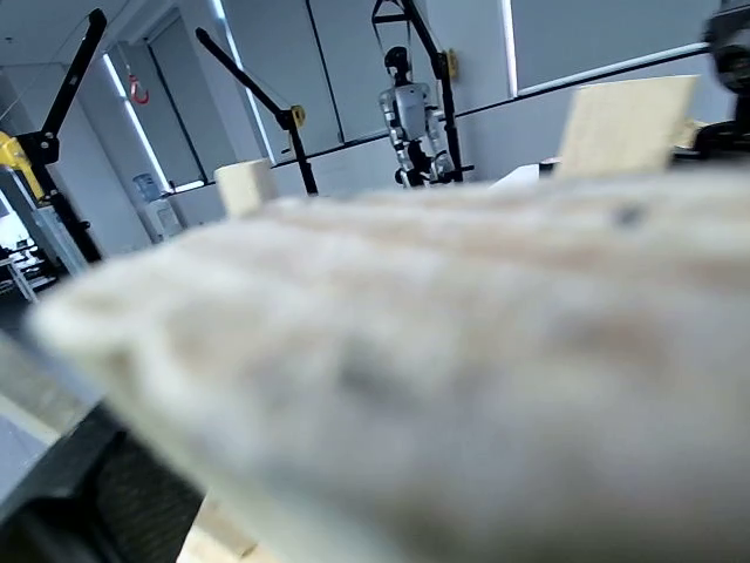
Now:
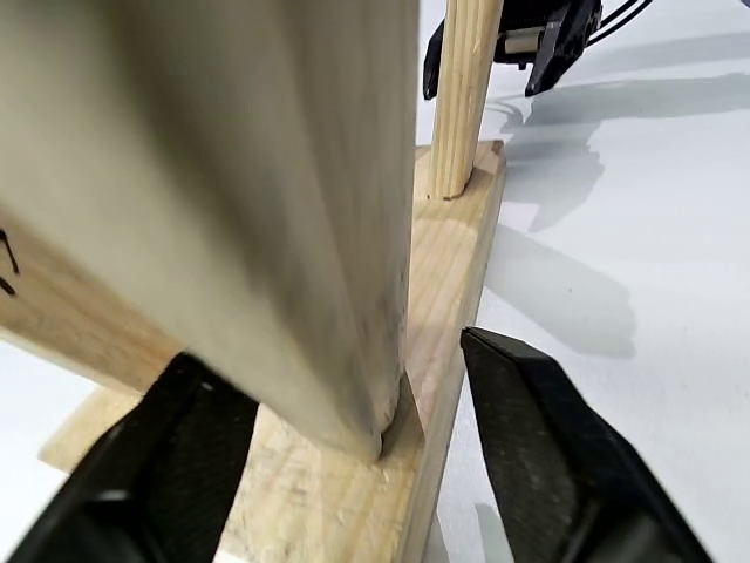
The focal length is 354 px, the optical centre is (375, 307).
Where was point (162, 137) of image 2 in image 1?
moved
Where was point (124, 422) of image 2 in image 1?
on the gripper
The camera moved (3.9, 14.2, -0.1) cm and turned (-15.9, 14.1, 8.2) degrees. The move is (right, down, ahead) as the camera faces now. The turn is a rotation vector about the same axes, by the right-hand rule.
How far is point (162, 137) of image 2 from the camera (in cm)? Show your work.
Same point in image 1: it moved, so can't triangulate
Estimated depth ≈ 3.4 cm
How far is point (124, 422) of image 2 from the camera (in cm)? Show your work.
Same point in image 1: it moves with the camera, so can't triangulate
Estimated depth ≈ 5.9 cm
